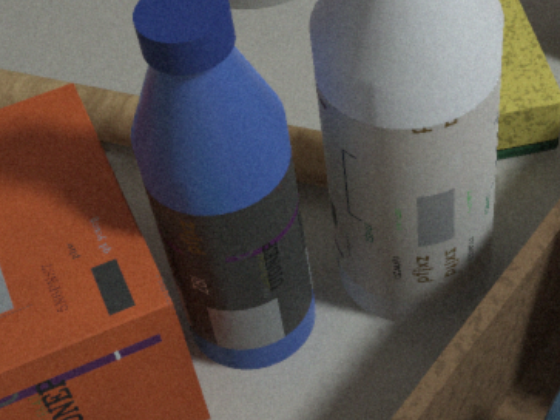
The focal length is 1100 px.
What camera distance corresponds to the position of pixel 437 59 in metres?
0.346

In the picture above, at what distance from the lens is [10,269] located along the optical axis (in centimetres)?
38.9

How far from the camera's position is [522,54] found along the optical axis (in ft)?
1.635

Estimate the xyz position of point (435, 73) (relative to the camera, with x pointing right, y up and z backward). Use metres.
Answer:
(0.049, 0.043, -0.348)

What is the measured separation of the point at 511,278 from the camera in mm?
367

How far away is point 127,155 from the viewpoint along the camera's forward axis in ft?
1.745

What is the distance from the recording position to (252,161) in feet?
1.181

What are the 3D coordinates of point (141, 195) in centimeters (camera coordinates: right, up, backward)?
(-6.5, 0.7, -51.4)

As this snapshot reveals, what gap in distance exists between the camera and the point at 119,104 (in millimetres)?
518

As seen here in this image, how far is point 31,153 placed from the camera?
42.5 centimetres

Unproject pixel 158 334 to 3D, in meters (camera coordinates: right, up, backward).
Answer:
(-0.042, -0.043, -0.380)

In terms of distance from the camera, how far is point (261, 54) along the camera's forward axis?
1.862 ft
